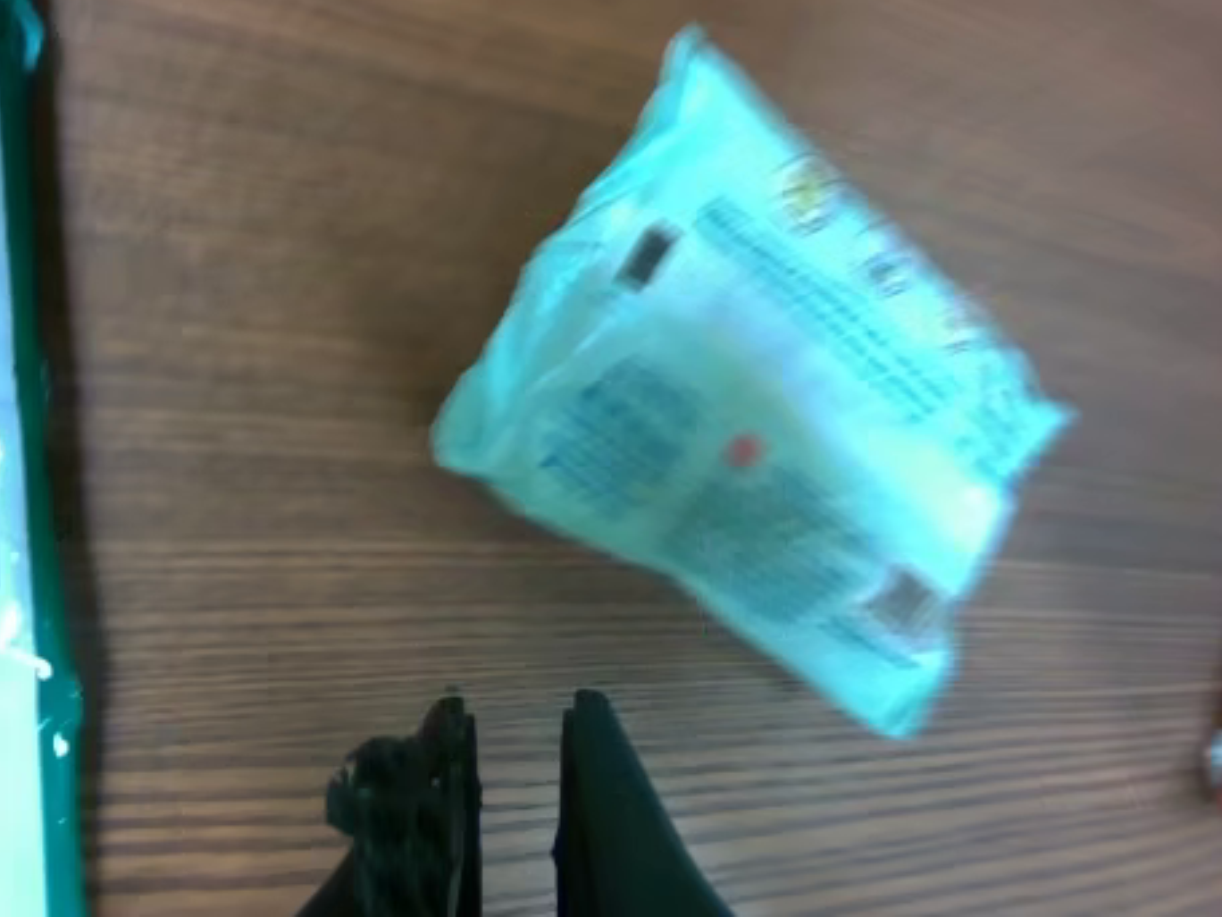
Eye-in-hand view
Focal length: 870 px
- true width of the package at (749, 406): 2.8 in
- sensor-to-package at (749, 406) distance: 5.8 in
